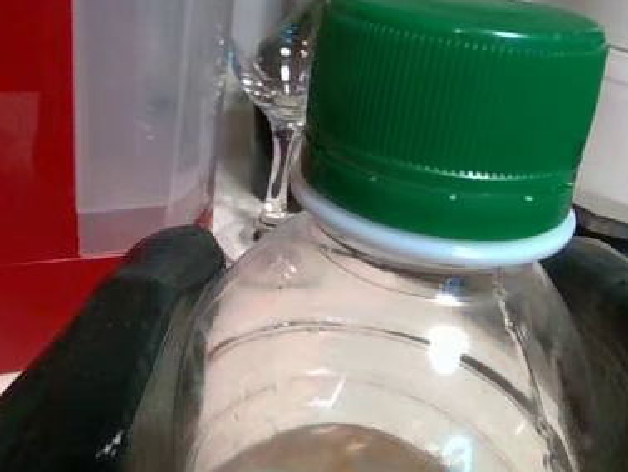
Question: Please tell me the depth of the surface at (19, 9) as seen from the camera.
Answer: Around 19.0 cm.

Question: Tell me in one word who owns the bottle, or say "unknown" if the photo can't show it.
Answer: Unknown

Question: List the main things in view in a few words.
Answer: Capped clear bottle, stemmed glass, translucent container, red object, black gripper fingers

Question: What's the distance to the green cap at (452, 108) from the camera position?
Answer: Roughly 5.8 cm.

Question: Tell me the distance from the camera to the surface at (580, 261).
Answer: That's 8.4 cm.

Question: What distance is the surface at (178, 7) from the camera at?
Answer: Around 22.0 cm.

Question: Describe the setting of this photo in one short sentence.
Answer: It's a close-up indoors, with household items such as a stemmed glass crowded in the background.

